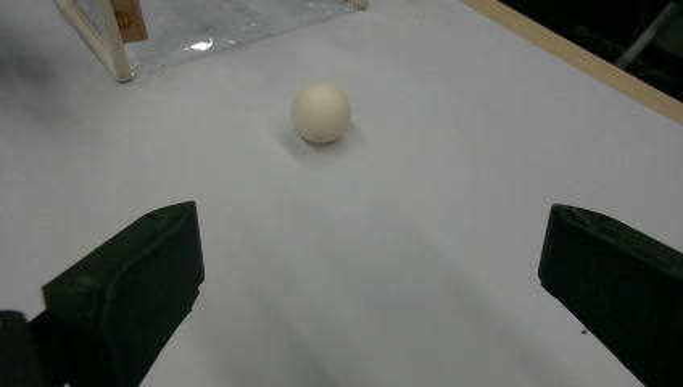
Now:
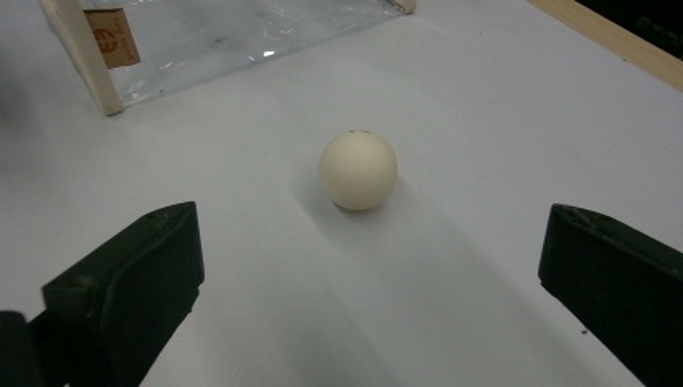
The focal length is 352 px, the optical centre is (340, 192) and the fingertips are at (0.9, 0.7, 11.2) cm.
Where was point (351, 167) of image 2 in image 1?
[316, 107]
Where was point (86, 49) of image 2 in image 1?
[109, 25]
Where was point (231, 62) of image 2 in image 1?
[218, 43]
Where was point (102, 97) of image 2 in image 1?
[117, 66]
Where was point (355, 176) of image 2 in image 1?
[319, 113]
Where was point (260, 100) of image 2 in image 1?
[243, 72]
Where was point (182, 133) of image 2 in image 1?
[183, 94]
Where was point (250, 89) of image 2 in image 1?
[235, 64]
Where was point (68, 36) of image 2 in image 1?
[81, 23]
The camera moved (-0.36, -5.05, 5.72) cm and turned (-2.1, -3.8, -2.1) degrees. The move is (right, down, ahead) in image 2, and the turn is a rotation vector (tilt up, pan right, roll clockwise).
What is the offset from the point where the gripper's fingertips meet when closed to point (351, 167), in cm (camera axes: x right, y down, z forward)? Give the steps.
Match in image 1: (316, 107)
Lens distortion: small
Without the rotation = (316, 107) rotated by (2.1, 3.8, 2.1) degrees = (343, 93)
Parallax in y = 93 − 167 = -74 px
Pixels from centre = 93 − 192 = -99 px
Depth = (focal length × move down − pixels from centre × move ahead) / parallax = (352 × (-5.05) − (-99) × 5.72) / (-74) = (-1777.6 − (-566.28)) / (-74) = -1211.32 / (-74) = 16.4 cm
Right of the camera = (x − centre x) × depth / focal length = (351 − 340) × 16.4 / 352 = 0.5 cm
Down from the camera = (y − centre y) × depth / focal length = (167 − 192) × 16.4 / 352 = -1.2 cm
From the fingertips = (right, down, depth) − fingertips = (0.5, -1.2, 16.4) − (0.9, 0.7, 11.2) = (-0.4, -1.9, 5.2) cm
Between the fingers? no
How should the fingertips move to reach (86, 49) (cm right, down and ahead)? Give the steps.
Match in image 1: (109, 25)
Lens distortion: small
Without the rotation = (109, 25) rotated by (2.1, 3.8, 2.1) degrees = (143, 8)
Parallax in x = 143 − 86 = 57 px
Pixels from centre = 143 − 340 = -197 px
Depth = (focal length × move right − pixels from centre × move ahead) / parallax = (352 × (-0.36) − (-197) × 5.72) / 57 = (-126.72 − (-1126.84)) / 57 = 1000.12 / 57 = 17.5 cm
Right of the camera ≈ -12.8 cm
Down from the camera ≈ -7.2 cm
From the fingertips = (right, down, depth) − fingertips = (-12.8, -7.2, 17.5) − (0.9, 0.7, 11.2) = (-13.7, -7.9, 6.3) cm
Between the fingers? no
